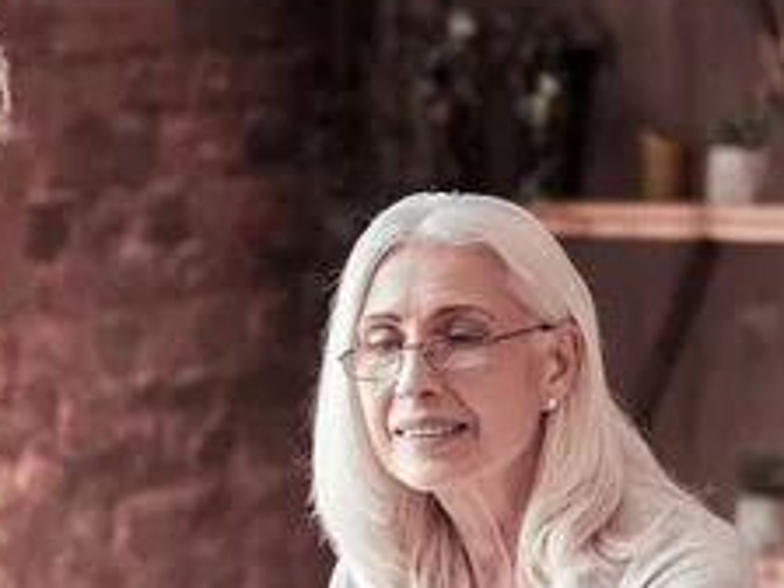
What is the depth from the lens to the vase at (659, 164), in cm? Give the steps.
Edges: (661, 131), (662, 202)
Real size across the line of sight ~ 10.5 cm
Size in pixels = sqrt((662 - 661)**2 + (202 - 131)**2) = 71 px
Focal length ~ 3440 px
Distance = focal length * real size / size in pixels = 3440 * 10.5 / 71 = 508.7 cm
